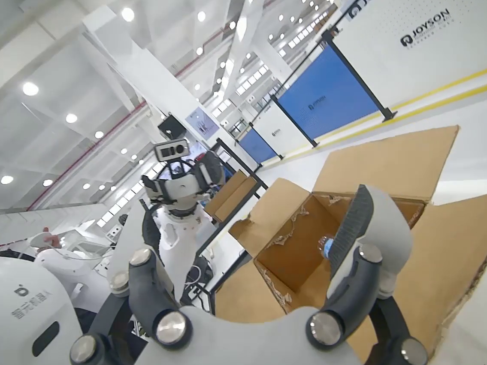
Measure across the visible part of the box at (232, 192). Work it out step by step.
Real size ≈ 28.4 cm
Opposite edges: (212, 216), (247, 176)
Apparent size = √((247 − 212)² + (216 − 176)²) = 53 px
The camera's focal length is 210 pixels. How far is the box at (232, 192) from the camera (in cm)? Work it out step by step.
Depth = focal length × real size ÷ apparent size = 210 × 28.4 ÷ 53 = 112.5 cm
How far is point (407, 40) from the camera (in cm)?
169.8
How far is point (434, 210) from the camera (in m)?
0.24
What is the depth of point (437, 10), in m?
1.40
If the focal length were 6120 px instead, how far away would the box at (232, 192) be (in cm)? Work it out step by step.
Depth = focal length × real size ÷ apparent size = 6120 × 28.4 ÷ 53 = 3279.4 cm
